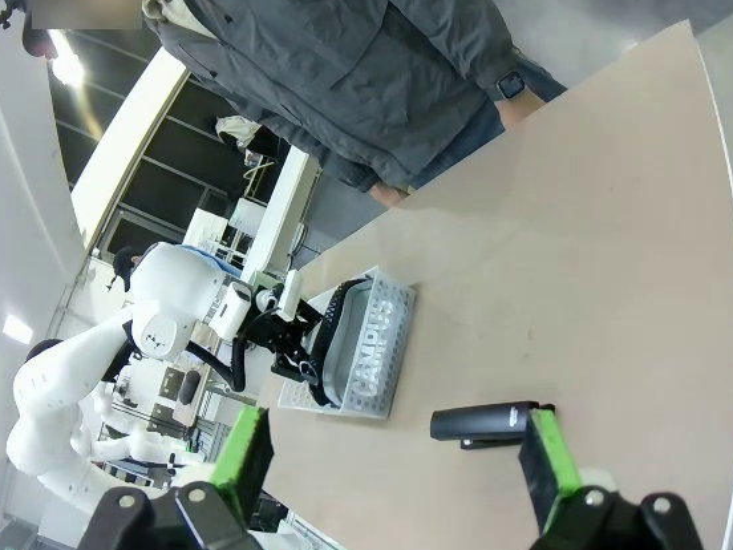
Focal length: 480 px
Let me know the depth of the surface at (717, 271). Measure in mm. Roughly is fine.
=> 288
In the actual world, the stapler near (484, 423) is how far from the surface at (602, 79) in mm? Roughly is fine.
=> 407
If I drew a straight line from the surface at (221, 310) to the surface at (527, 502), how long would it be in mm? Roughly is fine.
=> 489
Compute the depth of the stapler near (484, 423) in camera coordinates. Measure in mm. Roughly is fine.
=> 406
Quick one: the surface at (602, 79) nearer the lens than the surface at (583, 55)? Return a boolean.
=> true
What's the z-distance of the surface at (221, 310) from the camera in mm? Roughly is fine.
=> 675
